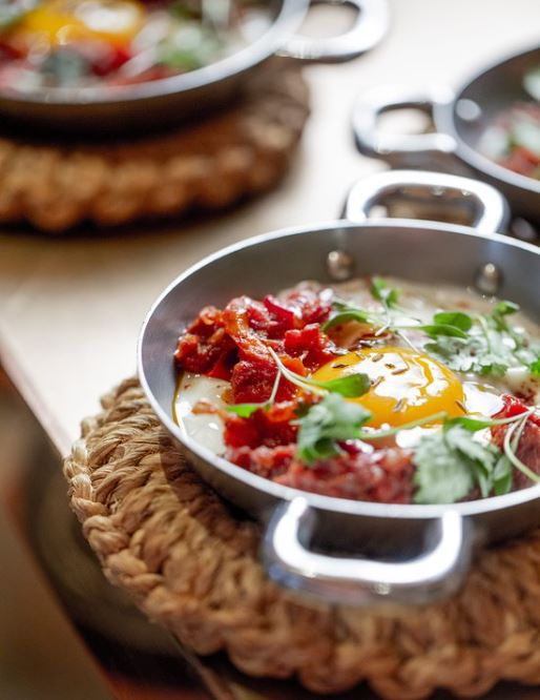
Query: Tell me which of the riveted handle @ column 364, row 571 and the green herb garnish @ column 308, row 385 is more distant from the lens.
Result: The green herb garnish
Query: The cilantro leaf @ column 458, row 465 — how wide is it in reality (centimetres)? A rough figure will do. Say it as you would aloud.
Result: Three centimetres
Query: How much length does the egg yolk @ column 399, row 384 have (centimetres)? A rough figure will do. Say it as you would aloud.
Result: Four centimetres
